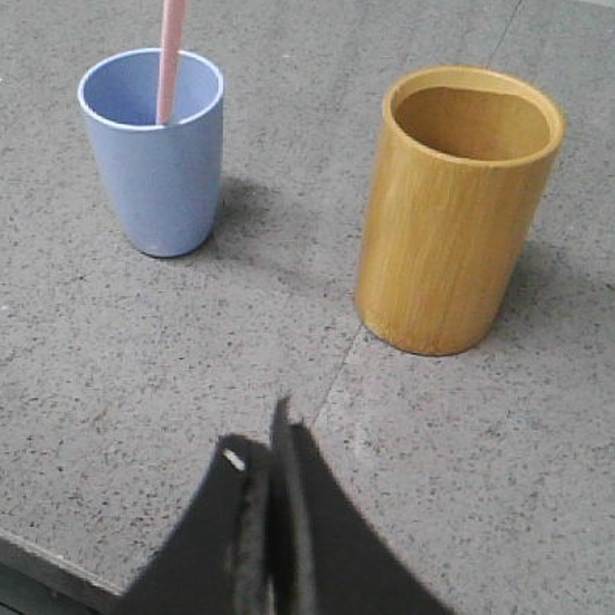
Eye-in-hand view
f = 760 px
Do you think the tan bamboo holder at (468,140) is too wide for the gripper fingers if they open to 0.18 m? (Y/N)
N
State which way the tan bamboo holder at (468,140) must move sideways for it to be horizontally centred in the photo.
Left
